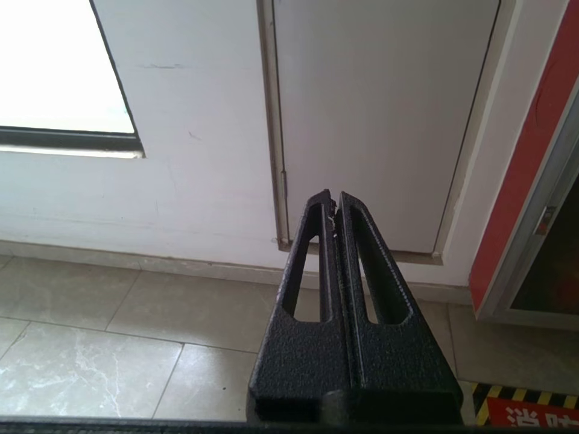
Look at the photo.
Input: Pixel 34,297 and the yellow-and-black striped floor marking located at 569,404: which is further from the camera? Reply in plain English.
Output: For pixel 34,297 versus the yellow-and-black striped floor marking located at 569,404, the deeper object is pixel 34,297.
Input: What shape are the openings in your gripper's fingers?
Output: They are long, narrow slots that taper toward the fingertips.
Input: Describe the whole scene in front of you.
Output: I'm looking past my black gripper fingers at a white wall with a closed, pale door set into it. A bright window with a dark lower frame is at the upper left, and a red-framed cabinet with a metal-edged door stands on the right. The floor has greyish tiles, with a red sign bordered by yellow and black stripes at the lower right.
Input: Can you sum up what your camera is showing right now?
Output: My black gripper points toward a white wall with a closed pale door, above a tiled floor, with a red-framed cabinet at the right.
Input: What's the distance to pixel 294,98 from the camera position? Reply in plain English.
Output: Seen from the camera, pixel 294,98 lies at a depth of 106.6 centimeters.
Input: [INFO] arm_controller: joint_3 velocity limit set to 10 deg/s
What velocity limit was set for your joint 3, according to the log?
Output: 10 deg/s
